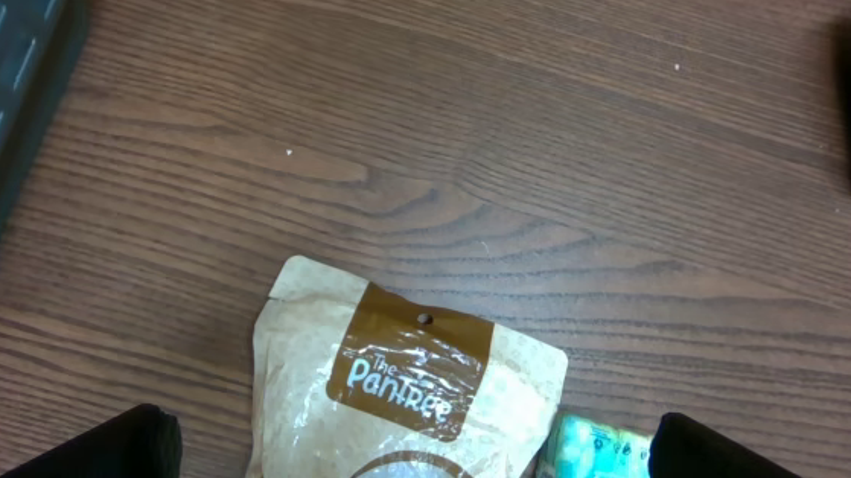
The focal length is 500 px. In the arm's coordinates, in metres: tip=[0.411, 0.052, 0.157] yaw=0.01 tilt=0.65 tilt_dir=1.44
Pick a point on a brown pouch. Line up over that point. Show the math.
Brown pouch: pixel (396, 411)
Spot straight below the gripper: (378, 386)
Error right in the picture ≈ 0.009 m
Error up in the picture ≈ -0.012 m
Picture right, in the arm's axes = (cos(yaw), sin(yaw)) = (cos(0.01), sin(0.01)) = (1.000, 0.010)
Picture up, in the arm's axes = (-sin(yaw), cos(yaw)) = (-0.010, 1.000)
Move = error right * picture right + error up * picture up = 0.009 * (1.000, 0.010) + (-0.012) * (-0.010, 1.000) = (0.009, -0.012) m
Target = tip + move = (0.411, 0.052) + (0.009, -0.012) = (0.420, 0.040) m
Length of the move = sqrt(0.009^2 + (-0.012)^2) = 0.015 m
Lined up to begin with (within 0.02 m)? 0.015 < 0.02, so yes
